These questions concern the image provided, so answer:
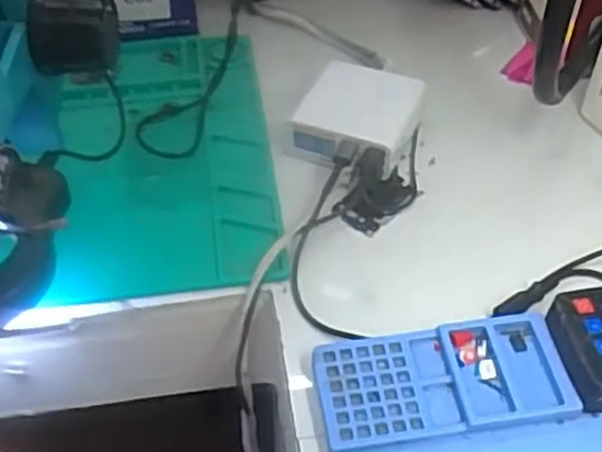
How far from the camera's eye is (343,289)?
51.7 cm

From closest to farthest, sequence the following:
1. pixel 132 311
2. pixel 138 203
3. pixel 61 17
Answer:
1. pixel 61 17
2. pixel 132 311
3. pixel 138 203

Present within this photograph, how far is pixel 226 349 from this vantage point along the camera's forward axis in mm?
559

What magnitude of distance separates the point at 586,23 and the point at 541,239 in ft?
0.62

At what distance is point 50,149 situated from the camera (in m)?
0.48

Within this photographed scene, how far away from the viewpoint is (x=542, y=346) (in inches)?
18.67

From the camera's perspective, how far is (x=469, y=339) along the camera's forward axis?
1.570ft

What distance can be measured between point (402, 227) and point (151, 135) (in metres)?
0.22

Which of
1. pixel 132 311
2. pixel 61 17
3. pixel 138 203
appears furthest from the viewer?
pixel 138 203

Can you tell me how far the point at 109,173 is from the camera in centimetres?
61.0

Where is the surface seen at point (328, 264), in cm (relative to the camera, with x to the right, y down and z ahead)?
(1.9, 2.7, 53.1)

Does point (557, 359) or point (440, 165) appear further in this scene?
point (440, 165)

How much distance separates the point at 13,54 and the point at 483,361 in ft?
1.11

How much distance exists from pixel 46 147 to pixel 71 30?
7.7 cm

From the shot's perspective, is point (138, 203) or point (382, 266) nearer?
point (382, 266)

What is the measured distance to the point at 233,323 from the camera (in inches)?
21.18

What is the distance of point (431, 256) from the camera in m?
0.55

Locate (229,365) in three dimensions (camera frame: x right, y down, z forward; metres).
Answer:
(-0.053, 0.105, 0.571)

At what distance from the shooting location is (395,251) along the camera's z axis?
1.805 feet

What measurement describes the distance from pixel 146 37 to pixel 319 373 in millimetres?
396

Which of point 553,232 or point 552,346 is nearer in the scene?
point 552,346

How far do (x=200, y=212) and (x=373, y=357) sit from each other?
184mm

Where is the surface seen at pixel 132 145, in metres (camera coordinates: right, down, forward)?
(-0.135, -0.064, 0.612)
